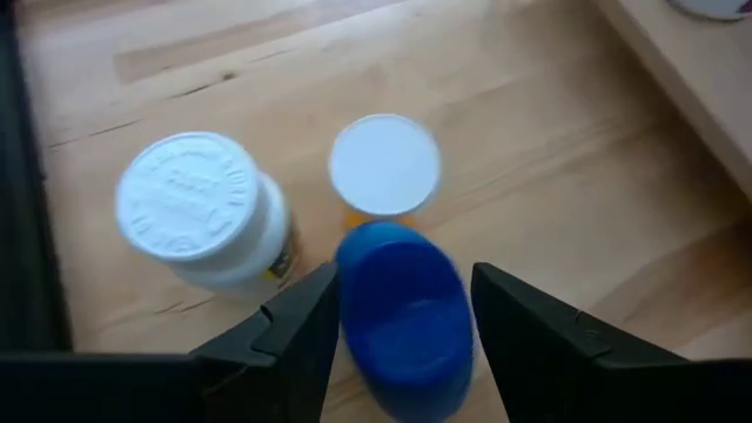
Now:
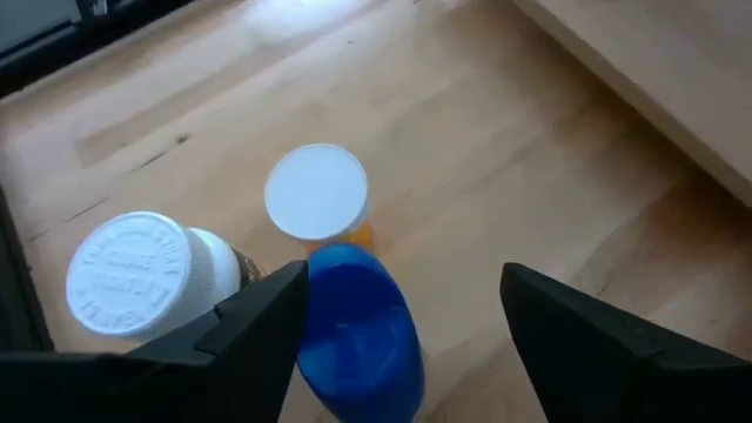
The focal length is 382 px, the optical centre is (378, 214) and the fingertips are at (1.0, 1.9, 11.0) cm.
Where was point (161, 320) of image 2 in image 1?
[218, 251]
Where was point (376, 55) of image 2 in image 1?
[442, 34]
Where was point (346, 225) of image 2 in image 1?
[412, 206]
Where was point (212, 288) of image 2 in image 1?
[263, 234]
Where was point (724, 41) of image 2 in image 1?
out of view
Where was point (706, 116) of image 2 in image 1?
out of view
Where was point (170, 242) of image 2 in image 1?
[238, 172]
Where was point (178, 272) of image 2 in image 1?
[242, 204]
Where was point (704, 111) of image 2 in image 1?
out of view
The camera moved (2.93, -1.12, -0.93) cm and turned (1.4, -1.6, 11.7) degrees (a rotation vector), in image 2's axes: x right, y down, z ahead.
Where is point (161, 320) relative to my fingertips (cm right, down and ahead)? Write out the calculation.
In image 1: (218, 251)
Lens distortion: small
Corrected for the turn = (218, 251) rotated by (-1.4, 1.6, -11.7) degrees = (241, 290)
Disparity in x = 241 − 161 = 80 px
Pixels from centre = 241 − 378 = -137 px
Depth = (focal length × move right − pixels from centre × move ahead) ÷ disparity = (382 × 2.93 − (-137) × (-0.93)) ÷ 80 = (1119.26 − 127.41) ÷ 80 = 991.85 ÷ 80 = 12.4 cm
Right of the camera = (x − centre x) × depth ÷ focal length = (161 − 378) × 12.4 ÷ 382 = -7.0 cm
Down from the camera = (y − centre y) × depth ÷ focal length = (320 − 214) × 12.4 ÷ 382 = 3.4 cm
Offset = (right, down, depth) − fingertips = (-7.0, 3.4, 12.4) − (1.0, 1.9, 11.0) = (-8.0, 1.5, 1.4) cm
Between the fingers? no
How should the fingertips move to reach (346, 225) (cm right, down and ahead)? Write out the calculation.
In image 1: (412, 206)
Lens distortion: small
Corrected for the turn = (412, 206) rotated by (-1.4, 1.6, -11.7) degrees = (421, 207)
Disparity in x = 421 − 346 = 75 px
Pixels from centre = 421 − 378 = 43 px
Depth = (focal length × move right − pixels from centre × move ahead) ÷ disparity = (382 × 2.93 − 43 × (-0.93)) ÷ 75 = (1119.26 − (-39.99)) ÷ 75 = 1159.25 ÷ 75 = 15.5 cm
Right of the camera = (x − centre x) × depth ÷ focal length = (346 − 378) × 15.5 ÷ 382 = -1.3 cm
Down from the camera = (y − centre y) × depth ÷ focal length = (225 − 214) × 15.5 ÷ 382 = 0.4 cm
Offset = (right, down, depth) − fingertips = (-1.3, 0.4, 15.5) − (1.0, 1.9, 11.0) = (-2.3, -1.5, 4.5) cm
Between the fingers? no
